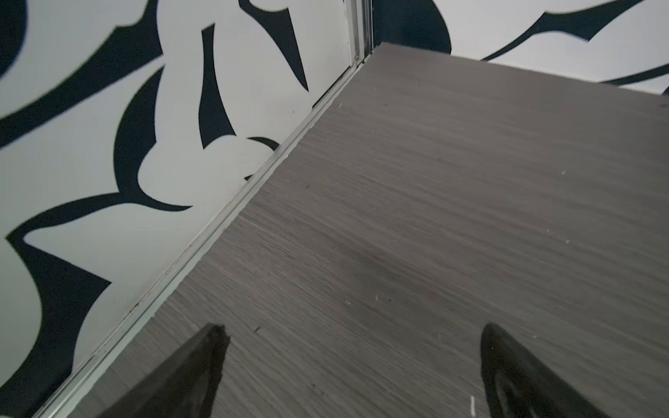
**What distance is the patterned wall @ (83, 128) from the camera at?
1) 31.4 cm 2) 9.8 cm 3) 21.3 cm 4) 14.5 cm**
3

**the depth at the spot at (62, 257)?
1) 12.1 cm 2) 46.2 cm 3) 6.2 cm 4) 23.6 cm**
4

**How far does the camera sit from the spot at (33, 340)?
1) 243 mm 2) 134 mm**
1

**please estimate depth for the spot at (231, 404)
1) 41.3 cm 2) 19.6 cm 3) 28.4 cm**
2

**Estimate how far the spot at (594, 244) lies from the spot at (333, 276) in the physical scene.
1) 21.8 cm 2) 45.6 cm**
1

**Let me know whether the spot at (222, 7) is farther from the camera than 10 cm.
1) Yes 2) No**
1

